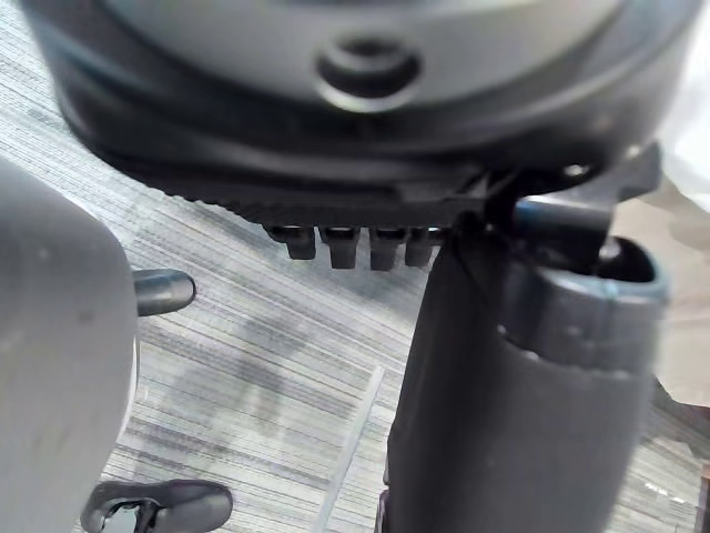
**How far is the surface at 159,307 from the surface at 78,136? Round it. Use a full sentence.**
A straight line from the surface at 159,307 to the surface at 78,136 would be 53 cm long.

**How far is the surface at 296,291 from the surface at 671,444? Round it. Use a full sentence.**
A straight line from the surface at 296,291 to the surface at 671,444 would be 105 cm long.

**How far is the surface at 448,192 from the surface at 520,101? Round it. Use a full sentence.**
A straight line from the surface at 448,192 to the surface at 520,101 would be 2 cm long.

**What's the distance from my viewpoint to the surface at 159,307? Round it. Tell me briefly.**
The surface at 159,307 sits 51 cm from the camera.

